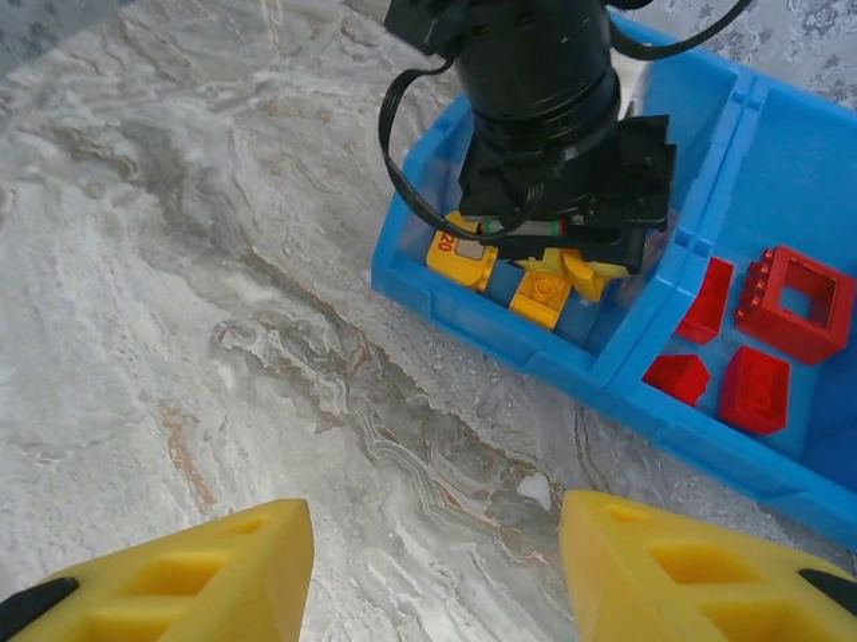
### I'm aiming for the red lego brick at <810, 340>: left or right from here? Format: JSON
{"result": "right"}

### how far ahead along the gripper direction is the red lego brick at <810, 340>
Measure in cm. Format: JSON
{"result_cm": 23.9}

